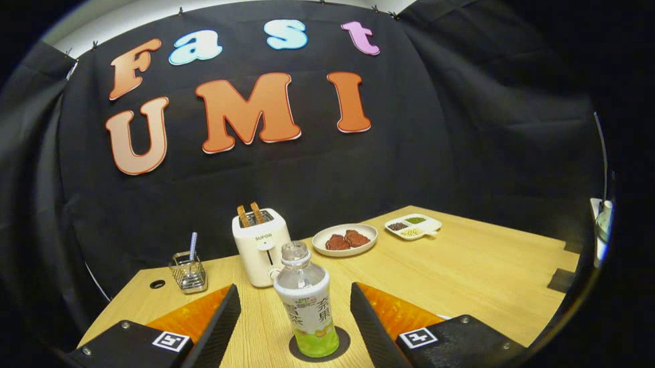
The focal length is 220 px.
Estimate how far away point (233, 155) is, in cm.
67.3
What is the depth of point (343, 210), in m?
0.782
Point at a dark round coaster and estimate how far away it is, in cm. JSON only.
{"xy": [344, 342], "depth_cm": 24.4}
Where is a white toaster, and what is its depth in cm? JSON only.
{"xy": [262, 245], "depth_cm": 41.2}
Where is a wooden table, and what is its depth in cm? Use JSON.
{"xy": [464, 282], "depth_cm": 28.1}
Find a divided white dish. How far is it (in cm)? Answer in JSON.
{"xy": [413, 225], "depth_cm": 56.9}
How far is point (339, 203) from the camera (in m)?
0.774
